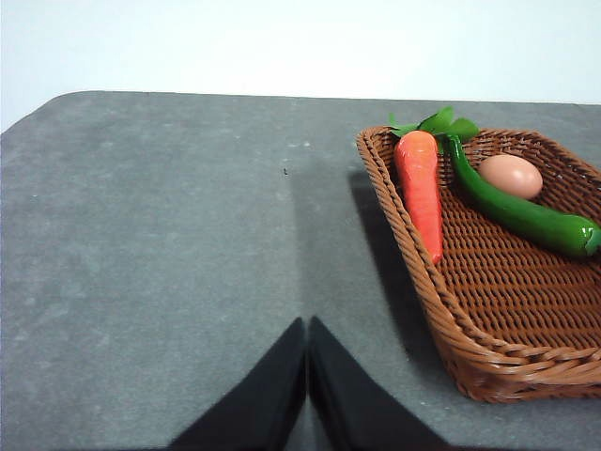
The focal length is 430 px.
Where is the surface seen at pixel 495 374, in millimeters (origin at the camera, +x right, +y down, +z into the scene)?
(84, 67, 193)

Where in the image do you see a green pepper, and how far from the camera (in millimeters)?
(520,210), 356 millimeters

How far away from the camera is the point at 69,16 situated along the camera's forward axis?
63.9 cm

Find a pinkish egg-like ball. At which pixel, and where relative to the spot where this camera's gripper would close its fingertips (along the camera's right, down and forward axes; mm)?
(509, 174), offset (185, -77, 272)

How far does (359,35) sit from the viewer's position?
0.69 meters

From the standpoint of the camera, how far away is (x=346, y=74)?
28.37 inches

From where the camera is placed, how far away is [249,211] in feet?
1.34

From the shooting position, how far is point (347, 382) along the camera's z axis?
8.4 centimetres

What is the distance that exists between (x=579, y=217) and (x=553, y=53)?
0.53 metres

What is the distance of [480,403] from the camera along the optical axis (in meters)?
0.24

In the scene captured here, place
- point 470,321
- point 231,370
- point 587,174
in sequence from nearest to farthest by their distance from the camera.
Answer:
point 470,321 < point 231,370 < point 587,174

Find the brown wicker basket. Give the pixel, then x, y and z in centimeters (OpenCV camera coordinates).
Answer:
(488, 311), at (12.3, 5.8, 29.2)

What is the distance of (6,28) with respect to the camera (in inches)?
25.12

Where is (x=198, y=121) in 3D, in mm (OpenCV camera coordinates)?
(-155, -149, 609)

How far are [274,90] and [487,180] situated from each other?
1.432ft

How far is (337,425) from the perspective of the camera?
7.4cm

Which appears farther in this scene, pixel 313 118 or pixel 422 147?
pixel 313 118

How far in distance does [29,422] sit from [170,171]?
29.7 centimetres

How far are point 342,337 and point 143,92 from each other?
1.976ft

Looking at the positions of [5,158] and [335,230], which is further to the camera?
[5,158]
